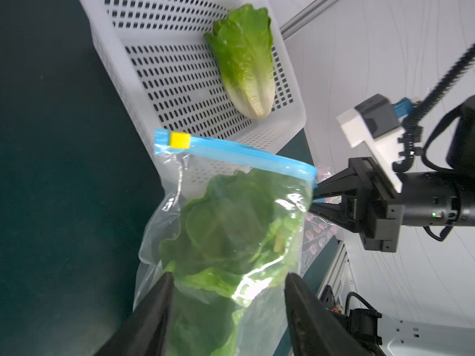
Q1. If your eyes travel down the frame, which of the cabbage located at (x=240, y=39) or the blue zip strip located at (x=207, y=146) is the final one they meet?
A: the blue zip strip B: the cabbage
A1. A

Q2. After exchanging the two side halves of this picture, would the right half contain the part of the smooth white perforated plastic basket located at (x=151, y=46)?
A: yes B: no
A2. A

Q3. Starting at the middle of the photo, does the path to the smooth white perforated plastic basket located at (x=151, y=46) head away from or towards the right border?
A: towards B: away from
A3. B

